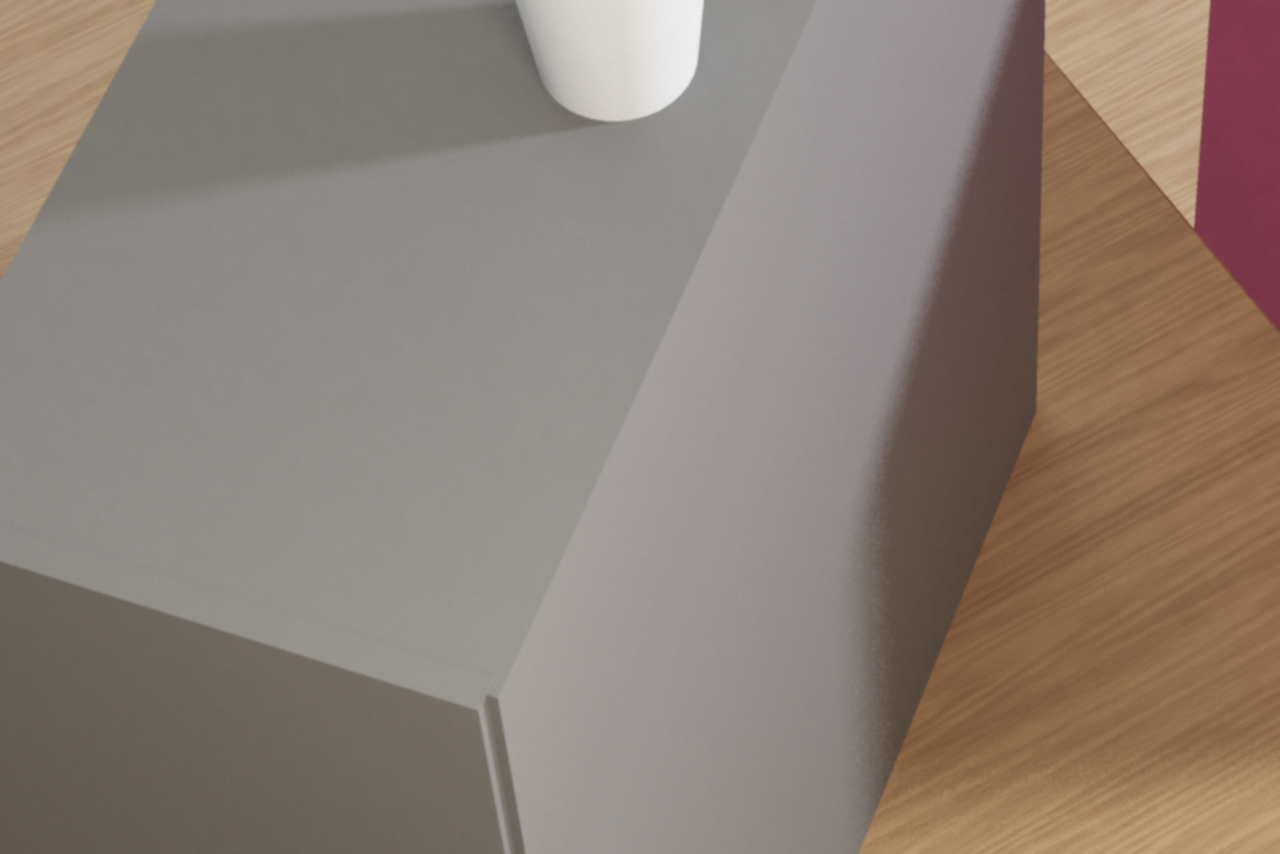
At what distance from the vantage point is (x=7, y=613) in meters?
1.284

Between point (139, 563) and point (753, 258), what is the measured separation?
0.731 ft

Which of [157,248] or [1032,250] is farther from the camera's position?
[1032,250]

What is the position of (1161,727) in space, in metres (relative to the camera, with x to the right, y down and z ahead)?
(0.212, 0.122, 1.837)

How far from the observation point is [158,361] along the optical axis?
1291 millimetres

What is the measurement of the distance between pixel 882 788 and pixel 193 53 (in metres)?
0.586

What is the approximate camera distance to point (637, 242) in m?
1.304

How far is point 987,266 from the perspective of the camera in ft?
5.660

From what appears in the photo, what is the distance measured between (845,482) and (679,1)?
1.101ft

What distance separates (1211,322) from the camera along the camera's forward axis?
1943 millimetres

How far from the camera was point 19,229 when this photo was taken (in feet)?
9.417

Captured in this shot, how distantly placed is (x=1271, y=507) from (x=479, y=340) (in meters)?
0.680

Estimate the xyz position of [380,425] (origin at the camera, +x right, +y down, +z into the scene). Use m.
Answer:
(-0.073, 0.000, 1.275)

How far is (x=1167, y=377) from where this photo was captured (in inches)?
75.95

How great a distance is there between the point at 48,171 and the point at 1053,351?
1113 millimetres

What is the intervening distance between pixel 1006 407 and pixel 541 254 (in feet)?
1.894

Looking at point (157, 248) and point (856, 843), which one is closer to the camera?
point (157, 248)

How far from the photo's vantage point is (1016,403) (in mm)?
1871

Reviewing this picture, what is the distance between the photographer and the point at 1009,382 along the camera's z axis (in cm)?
184.1

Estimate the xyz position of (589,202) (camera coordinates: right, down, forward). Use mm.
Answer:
(-15, -65, 1313)
